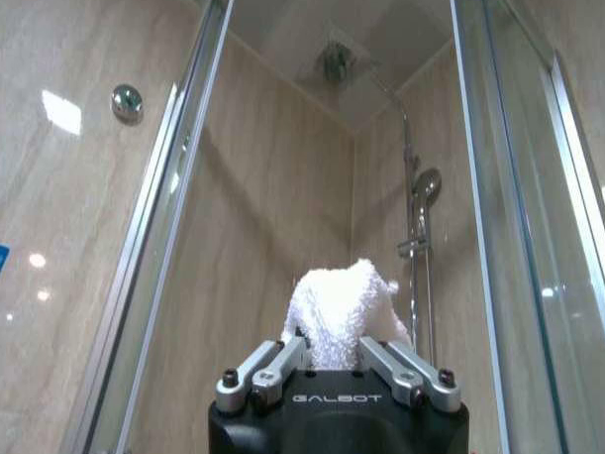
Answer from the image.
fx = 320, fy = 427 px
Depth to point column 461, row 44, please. About 63.9 cm.
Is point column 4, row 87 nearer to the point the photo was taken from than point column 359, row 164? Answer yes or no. Yes.
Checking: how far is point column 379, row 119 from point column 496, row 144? About 103.3 cm.
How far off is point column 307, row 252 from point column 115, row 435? About 91.2 cm.
